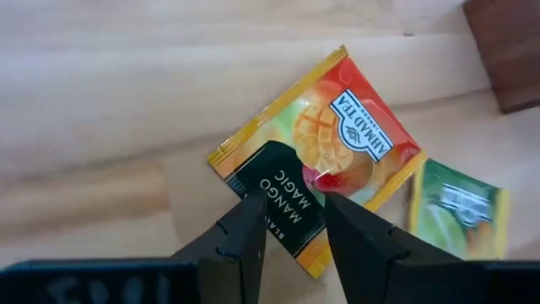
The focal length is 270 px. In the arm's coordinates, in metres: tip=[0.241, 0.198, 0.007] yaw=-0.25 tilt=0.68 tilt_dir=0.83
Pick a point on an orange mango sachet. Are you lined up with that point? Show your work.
Orange mango sachet: pixel (325, 156)
Spot straight below the gripper: (297, 202)
Offset right in the picture: about 0.013 m
Offset up in the picture: about 0.019 m
Picture right, in the arm's axes = (cos(yaw), sin(yaw)) = (cos(-0.25), sin(-0.25)) = (0.969, -0.247)
Picture up, in the arm's axes = (-sin(yaw), cos(yaw)) = (0.247, 0.969)
Move = offset right * picture right + offset up * picture up = 0.013 * (0.969, -0.247) + 0.019 * (0.247, 0.969) = (0.017, 0.015) m
Goal = tip + move = (0.241, 0.198) + (0.017, 0.015) = (0.258, 0.213) m
Distance to move = sqrt(0.017^2 + 0.015^2) = 0.023 m
Lined up (within 0.02 m)? 0.023 >= 0.02, so no
